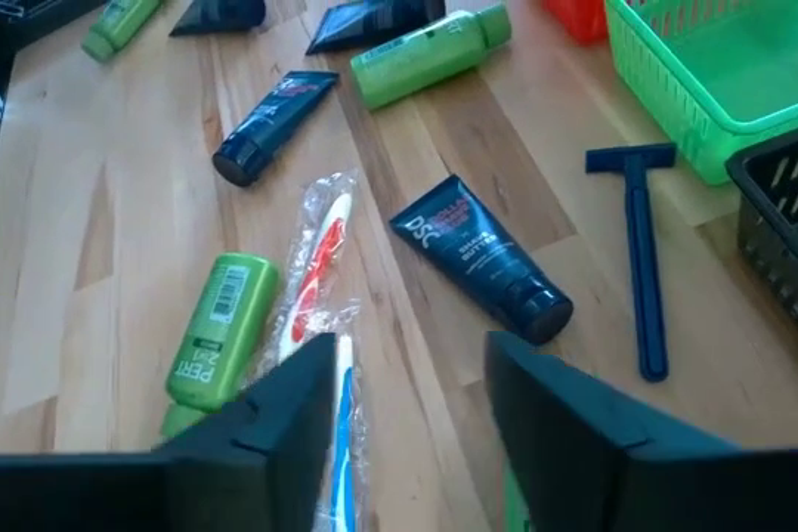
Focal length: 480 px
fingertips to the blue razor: 14.2 centimeters
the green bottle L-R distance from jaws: left: 8.7 centimeters
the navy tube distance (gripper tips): 11.3 centimeters
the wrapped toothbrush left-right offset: left: 4.4 centimeters
